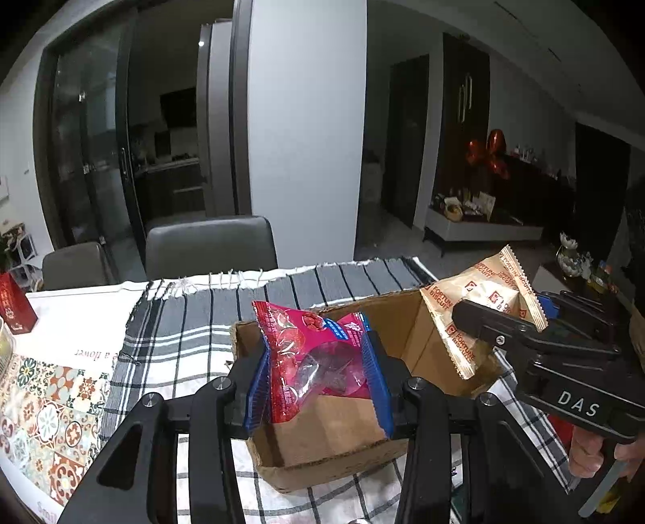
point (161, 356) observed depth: 35.3 cm.
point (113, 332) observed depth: 37.7 cm.
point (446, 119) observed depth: 177.9 cm.
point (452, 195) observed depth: 218.6 cm.
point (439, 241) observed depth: 225.9 cm.
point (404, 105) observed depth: 236.9 cm.
